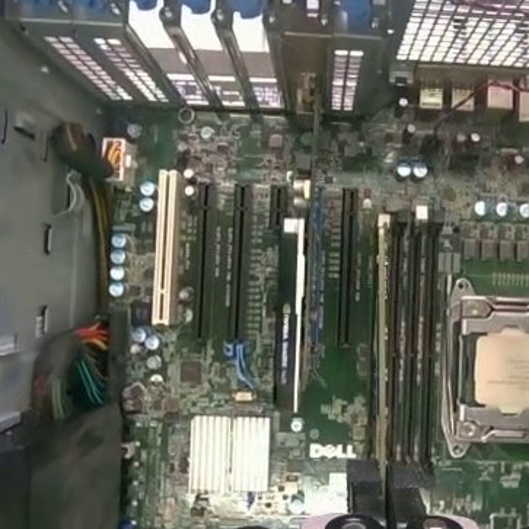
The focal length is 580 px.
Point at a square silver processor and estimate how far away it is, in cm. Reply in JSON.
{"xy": [509, 373], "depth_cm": 32.9}
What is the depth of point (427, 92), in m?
0.32
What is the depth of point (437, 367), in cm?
33.3
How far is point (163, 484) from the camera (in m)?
0.33
